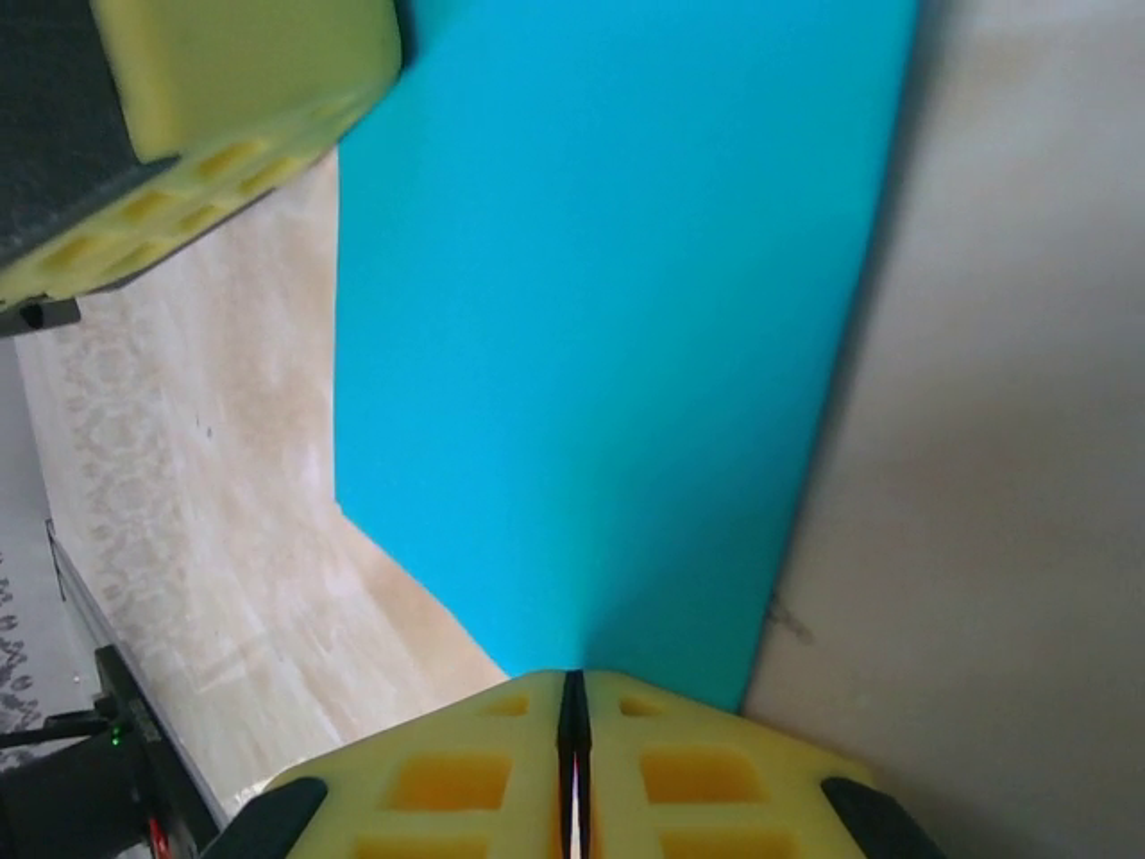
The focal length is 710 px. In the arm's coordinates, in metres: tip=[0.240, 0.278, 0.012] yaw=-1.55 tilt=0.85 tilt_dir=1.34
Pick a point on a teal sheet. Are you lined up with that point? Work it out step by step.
Teal sheet: pixel (610, 201)
Spot straight below the gripper: (598, 690)
Gap right in the image: about 0.002 m
Gap up in the image: about 0.063 m
Image right, in the arm's axes = (cos(yaw), sin(yaw)) = (cos(-1.55), sin(-1.55)) = (0.021, -1.000)
Image up, in the arm's axes = (-sin(yaw), cos(yaw)) = (1.000, 0.021)
Move = gap right * image right + gap up * image up = 0.002 * (0.021, -1.000) + 0.063 * (1.000, 0.021) = (0.063, -0.001) m
Target = tip + move = (0.240, 0.278) + (0.063, -0.001) = (0.303, 0.277) m
Length of the move = sqrt(0.063^2 + (-0.001)^2) = 0.063 m
Lined up (within 0.02 m)? 0.063 >= 0.02, so no
